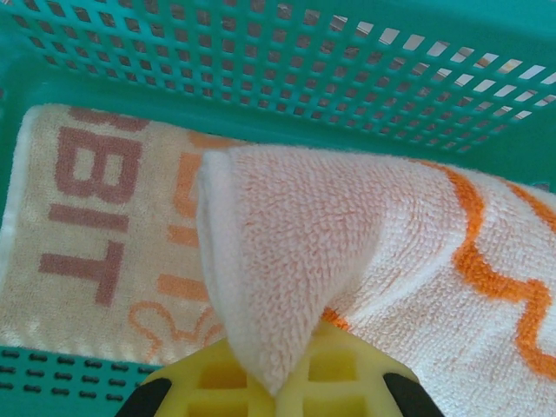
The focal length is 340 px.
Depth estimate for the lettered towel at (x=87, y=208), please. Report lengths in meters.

0.179 meters

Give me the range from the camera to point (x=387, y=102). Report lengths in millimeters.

179 millimeters

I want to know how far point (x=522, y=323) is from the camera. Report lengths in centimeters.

11.6 centimeters

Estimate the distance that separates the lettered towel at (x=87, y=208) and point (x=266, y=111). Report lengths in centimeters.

11.1 centimeters

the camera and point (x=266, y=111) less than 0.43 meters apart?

yes

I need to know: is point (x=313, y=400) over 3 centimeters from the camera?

yes

